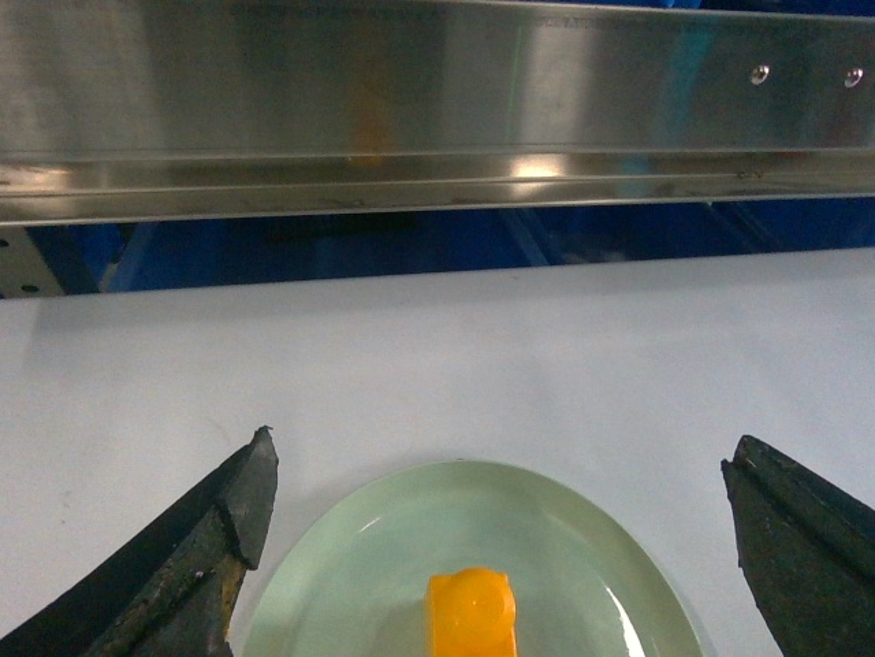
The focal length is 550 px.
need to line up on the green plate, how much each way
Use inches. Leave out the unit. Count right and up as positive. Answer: [-2.0, -5.6]
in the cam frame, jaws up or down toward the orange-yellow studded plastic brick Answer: down
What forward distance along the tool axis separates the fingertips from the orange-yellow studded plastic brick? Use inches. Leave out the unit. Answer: 1.7
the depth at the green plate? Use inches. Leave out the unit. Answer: 9.2
